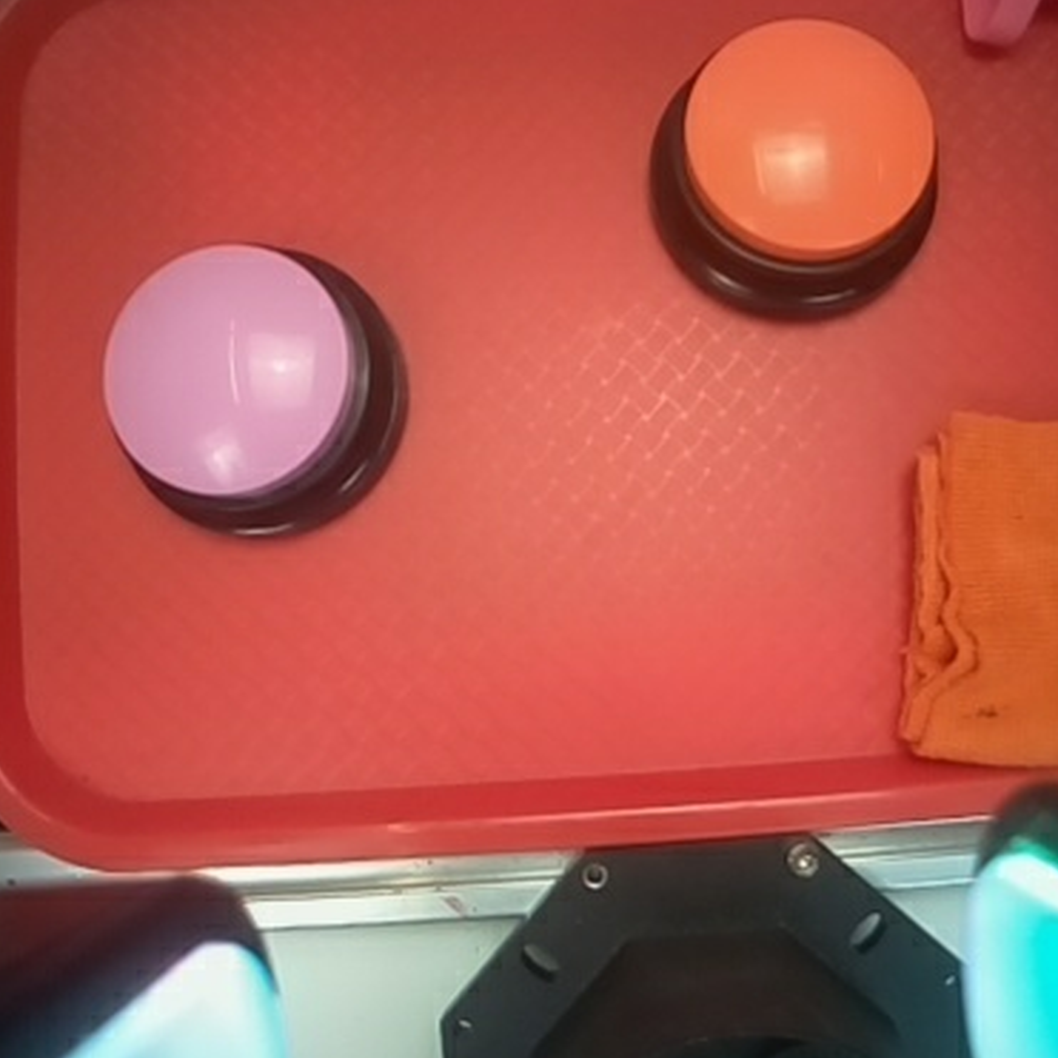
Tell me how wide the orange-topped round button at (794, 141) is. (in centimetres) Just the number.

6.7

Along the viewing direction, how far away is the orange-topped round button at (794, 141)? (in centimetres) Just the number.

24.6

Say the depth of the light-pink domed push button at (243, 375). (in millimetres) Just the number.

253

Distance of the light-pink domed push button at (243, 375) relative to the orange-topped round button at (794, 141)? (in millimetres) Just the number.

161

